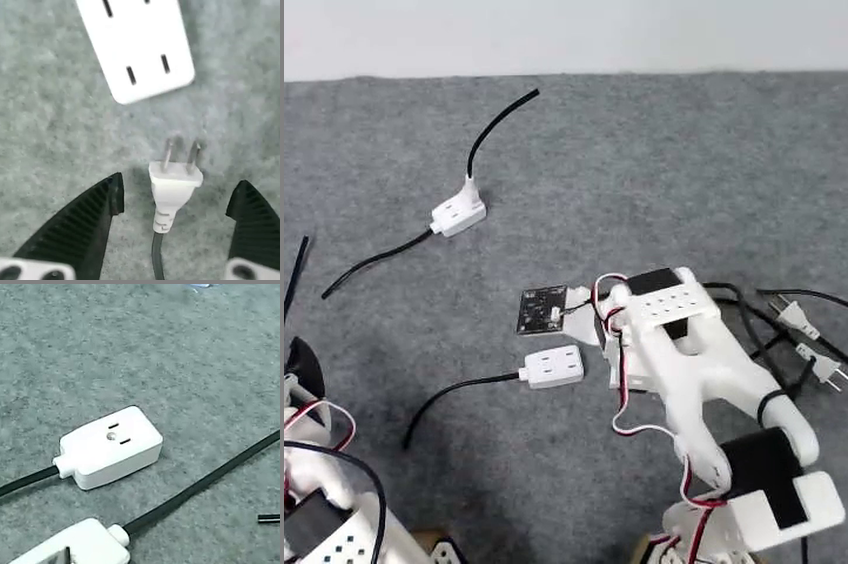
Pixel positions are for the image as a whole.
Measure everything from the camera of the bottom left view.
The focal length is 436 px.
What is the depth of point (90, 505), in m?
0.222
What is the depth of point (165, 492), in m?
0.232
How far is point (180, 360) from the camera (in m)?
0.303
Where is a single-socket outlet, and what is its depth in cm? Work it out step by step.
Pixel: (109, 447)
Edges: (59, 471), (155, 428)
Apparent size = sqrt((155 - 59)^2 + (471 - 428)^2) = 105 px
Real size ≈ 5.5 cm
Distance from the camera = focal length * real size / apparent size = 436 * 5.5 / 105 = 22.8 cm
